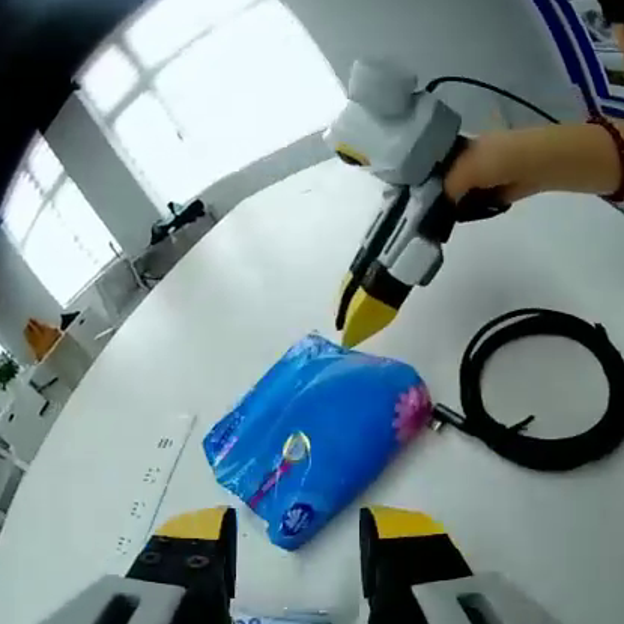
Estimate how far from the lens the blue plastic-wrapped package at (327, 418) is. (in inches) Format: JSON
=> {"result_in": 7.1}
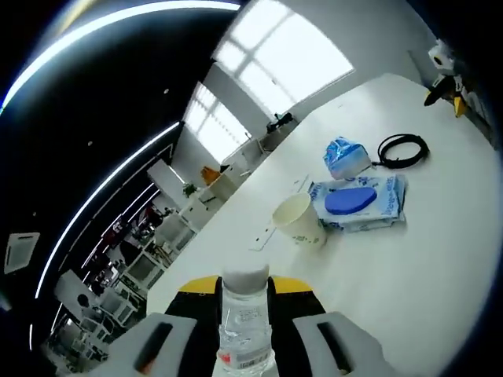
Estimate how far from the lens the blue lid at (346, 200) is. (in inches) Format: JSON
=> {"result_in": 10.5}
